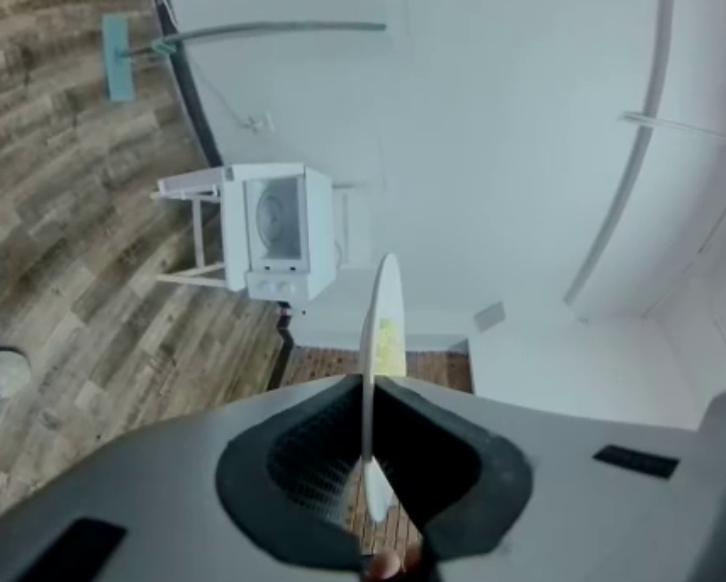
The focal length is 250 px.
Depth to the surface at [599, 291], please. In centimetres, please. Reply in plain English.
The camera is separated from the surface at [599, 291] by 135.9 cm.
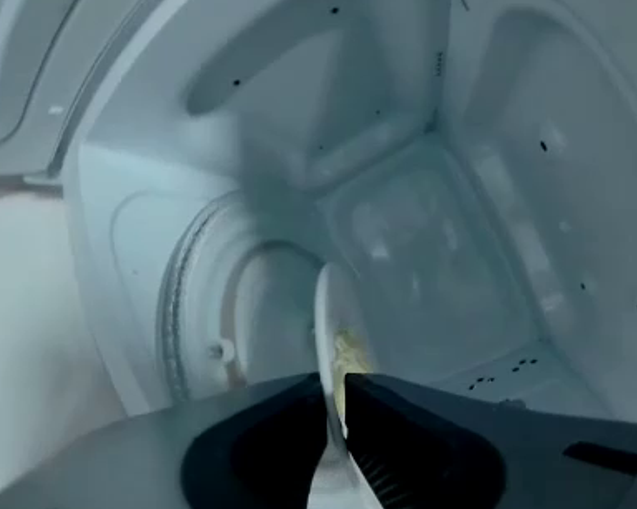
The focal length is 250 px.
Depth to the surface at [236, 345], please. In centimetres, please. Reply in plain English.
The camera is separated from the surface at [236, 345] by 11.8 cm.
